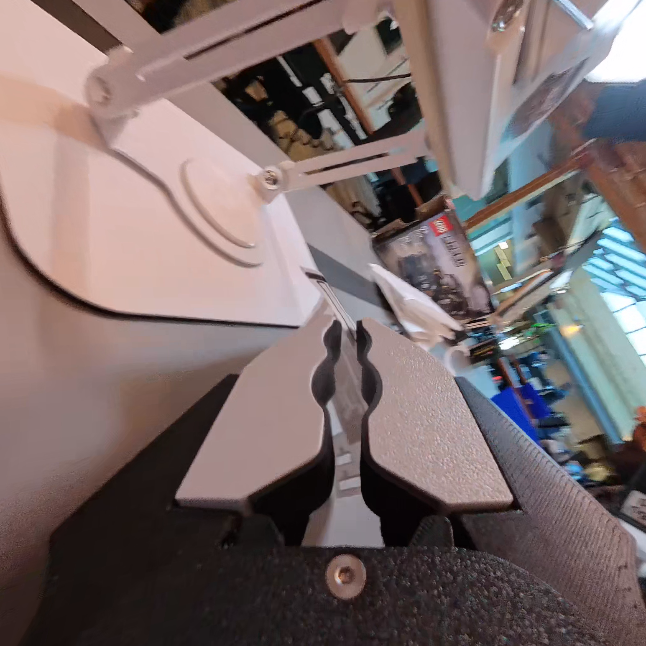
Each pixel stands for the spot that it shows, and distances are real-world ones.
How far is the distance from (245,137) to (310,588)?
381 mm

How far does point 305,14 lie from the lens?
12.5 cm

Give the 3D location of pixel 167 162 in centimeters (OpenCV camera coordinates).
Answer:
(-8.8, -9.1, 21.0)

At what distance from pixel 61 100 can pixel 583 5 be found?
0.21 meters

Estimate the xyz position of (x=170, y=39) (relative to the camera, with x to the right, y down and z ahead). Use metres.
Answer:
(-0.058, -0.110, 0.146)

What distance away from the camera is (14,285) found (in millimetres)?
119

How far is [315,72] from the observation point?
5.404 ft

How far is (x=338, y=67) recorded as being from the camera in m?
1.56

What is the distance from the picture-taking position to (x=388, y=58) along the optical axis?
4.77 meters

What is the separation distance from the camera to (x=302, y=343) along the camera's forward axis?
108 mm

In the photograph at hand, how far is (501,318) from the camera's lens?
120.1 cm

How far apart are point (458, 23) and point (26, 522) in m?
0.17

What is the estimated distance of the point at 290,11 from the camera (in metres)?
0.13

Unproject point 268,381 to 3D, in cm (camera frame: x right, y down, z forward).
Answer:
(-1.4, 1.7, 9.3)

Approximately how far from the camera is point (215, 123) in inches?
12.23

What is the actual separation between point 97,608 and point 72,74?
229mm

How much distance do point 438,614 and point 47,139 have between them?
203mm

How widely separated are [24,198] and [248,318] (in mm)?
103
